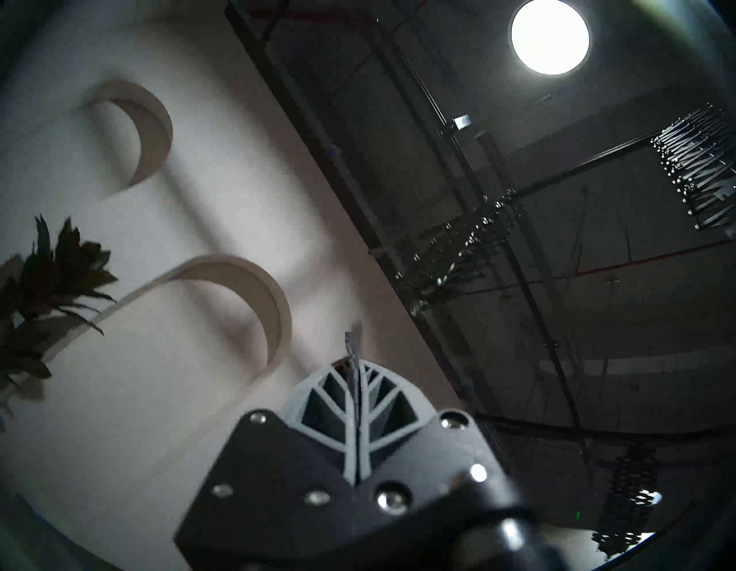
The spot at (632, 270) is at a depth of 2.62 meters.
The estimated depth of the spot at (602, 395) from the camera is 3.65 meters.
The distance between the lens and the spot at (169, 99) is 1.47 meters.
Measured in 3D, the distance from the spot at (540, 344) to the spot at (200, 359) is 4.27 meters.
